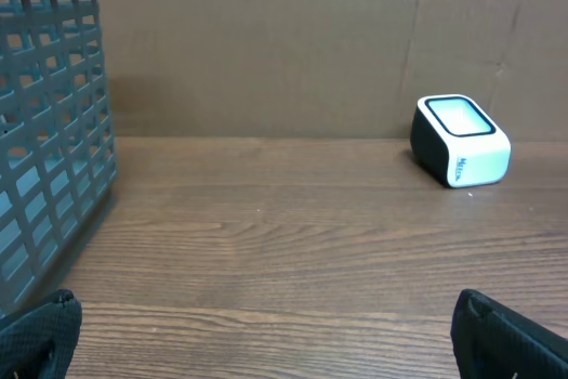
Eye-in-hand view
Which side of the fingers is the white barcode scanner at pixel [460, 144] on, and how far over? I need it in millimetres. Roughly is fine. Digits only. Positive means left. -251
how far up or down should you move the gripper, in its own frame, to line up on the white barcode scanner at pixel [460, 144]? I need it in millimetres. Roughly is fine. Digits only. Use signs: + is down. 75
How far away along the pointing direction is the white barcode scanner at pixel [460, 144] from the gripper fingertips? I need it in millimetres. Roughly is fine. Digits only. 347
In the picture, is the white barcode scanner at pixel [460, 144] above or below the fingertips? above
